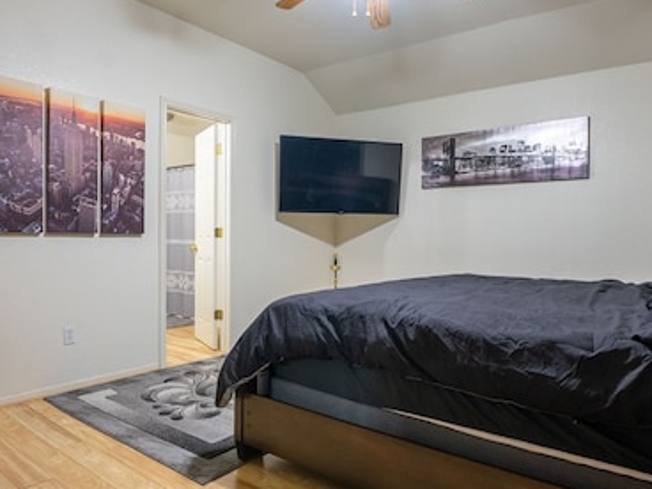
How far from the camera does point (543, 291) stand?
255 centimetres

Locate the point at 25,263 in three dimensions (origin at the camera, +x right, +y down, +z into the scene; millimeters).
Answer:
(-1845, 116, 2950)

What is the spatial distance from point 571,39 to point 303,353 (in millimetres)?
3145

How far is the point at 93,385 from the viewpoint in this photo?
3.21 metres

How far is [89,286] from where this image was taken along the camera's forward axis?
3.24 meters

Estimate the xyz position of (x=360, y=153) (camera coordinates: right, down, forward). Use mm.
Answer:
(349, -901, 4605)

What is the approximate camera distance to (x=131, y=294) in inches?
136

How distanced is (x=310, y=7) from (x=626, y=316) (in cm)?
288

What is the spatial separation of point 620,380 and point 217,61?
372cm

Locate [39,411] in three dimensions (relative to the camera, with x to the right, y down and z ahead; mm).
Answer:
(-1650, 970, 2765)

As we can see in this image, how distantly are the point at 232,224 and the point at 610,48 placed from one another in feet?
10.8

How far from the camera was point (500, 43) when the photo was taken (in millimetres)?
3647

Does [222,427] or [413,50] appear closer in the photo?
[222,427]

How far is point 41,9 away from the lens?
9.76 ft

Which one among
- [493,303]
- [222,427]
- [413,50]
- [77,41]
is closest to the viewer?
[493,303]

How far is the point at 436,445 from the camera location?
5.29ft

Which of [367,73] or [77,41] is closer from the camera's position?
[77,41]

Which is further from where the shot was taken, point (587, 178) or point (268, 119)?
point (268, 119)

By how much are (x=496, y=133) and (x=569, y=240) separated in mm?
1112

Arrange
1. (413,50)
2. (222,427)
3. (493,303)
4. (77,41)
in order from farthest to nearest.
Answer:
(413,50) → (77,41) → (222,427) → (493,303)

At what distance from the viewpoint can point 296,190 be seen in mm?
4449

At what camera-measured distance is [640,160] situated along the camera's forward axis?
3.43 meters

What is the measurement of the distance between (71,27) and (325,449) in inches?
120
